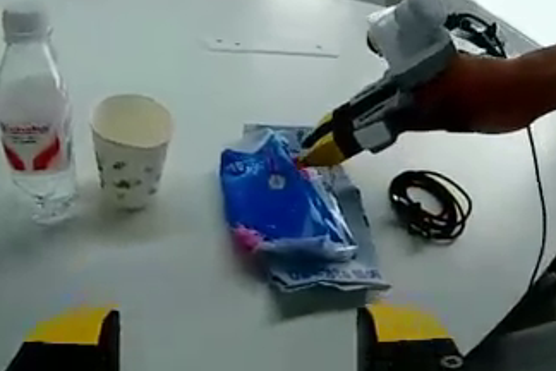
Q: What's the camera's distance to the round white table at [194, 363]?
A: Approximately 21.6 cm.
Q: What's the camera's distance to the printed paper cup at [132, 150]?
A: Approximately 25.4 cm.
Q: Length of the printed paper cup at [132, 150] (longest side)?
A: About 9.7 cm.
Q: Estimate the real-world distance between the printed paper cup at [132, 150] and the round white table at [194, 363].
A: Roughly 15.7 cm in a straight line.
